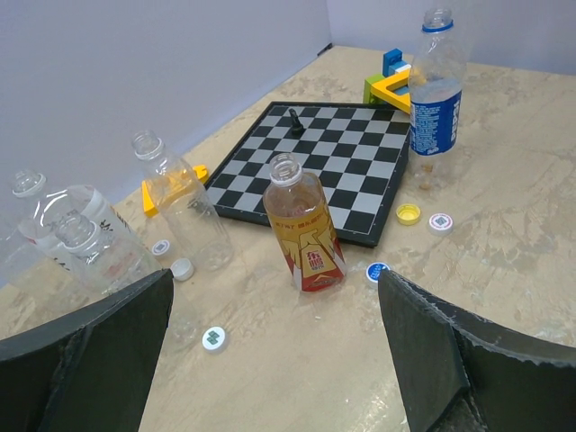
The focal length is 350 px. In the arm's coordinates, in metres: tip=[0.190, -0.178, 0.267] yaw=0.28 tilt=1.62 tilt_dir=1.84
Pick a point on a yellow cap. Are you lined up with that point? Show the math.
Yellow cap: at (409, 211)
Going straight down, the gripper lands at: (349, 431)
Error right in the image ≈ 0.113 m
Error up in the image ≈ 0.257 m
Image right, in the arm's axes = (cos(yaw), sin(yaw)) = (cos(0.28), sin(0.28)) = (0.961, 0.276)
Image up, in the arm's axes = (-sin(yaw), cos(yaw)) = (-0.276, 0.961)
Move = error right · image right + error up · image up = 0.113 · (0.961, 0.276) + 0.257 · (-0.276, 0.961) = (0.038, 0.278) m
New position = tip + move = (0.190, -0.178) + (0.038, 0.278) = (0.228, 0.100) m
Length of the move = √(0.038² + 0.278²) = 0.281 m
Lined up (within 0.02 m)? 0.281 ≥ 0.02, so no
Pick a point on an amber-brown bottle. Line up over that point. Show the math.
Amber-brown bottle: at (294, 200)
Going straight down, the gripper lands at: (349, 431)
Error right in the image ≈ -0.014 m
Error up in the image ≈ 0.159 m
Image right, in the arm's axes = (cos(yaw), sin(yaw)) = (cos(0.28), sin(0.28)) = (0.961, 0.276)
Image up, in the arm's axes = (-sin(yaw), cos(yaw)) = (-0.276, 0.961)
Move = error right · image right + error up · image up = -0.014 · (0.961, 0.276) + 0.159 · (-0.276, 0.961) = (-0.057, 0.149) m
New position = tip + move = (0.190, -0.178) + (-0.057, 0.149) = (0.133, -0.029) m
Length of the move = √((-0.057)² + 0.149²) = 0.160 m
Already lined up (within 0.02 m)? 0.160 ≥ 0.02, so no
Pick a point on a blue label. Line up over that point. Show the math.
Blue label: at (433, 121)
Going straight down, the gripper lands at: (349, 431)
Error right in the image ≈ 0.152 m
Error up in the image ≈ 0.292 m
Image right, in the arm's axes = (cos(yaw), sin(yaw)) = (cos(0.28), sin(0.28)) = (0.961, 0.276)
Image up, in the arm's axes = (-sin(yaw), cos(yaw)) = (-0.276, 0.961)
Move = error right · image right + error up · image up = 0.152 · (0.961, 0.276) + 0.292 · (-0.276, 0.961) = (0.065, 0.323) m
New position = tip + move = (0.190, -0.178) + (0.065, 0.323) = (0.255, 0.145) m
Length of the move = √(0.065² + 0.323²) = 0.329 m
Already lined up (within 0.02 m)? 0.329 ≥ 0.02, so no
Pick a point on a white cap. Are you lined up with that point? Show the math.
White cap: at (214, 339)
Going straight down, the gripper lands at: (349, 431)
Error right in the image ≈ -0.145 m
Error up in the image ≈ 0.101 m
Image right, in the arm's axes = (cos(yaw), sin(yaw)) = (cos(0.28), sin(0.28)) = (0.961, 0.276)
Image up, in the arm's axes = (-sin(yaw), cos(yaw)) = (-0.276, 0.961)
Move = error right · image right + error up · image up = -0.145 · (0.961, 0.276) + 0.101 · (-0.276, 0.961) = (-0.167, 0.057) m
New position = tip + move = (0.190, -0.178) + (-0.167, 0.057) = (0.023, -0.121) m
Length of the move = √((-0.167)² + 0.057²) = 0.176 m
Lined up (within 0.02 m)? 0.176 ≥ 0.02, so no
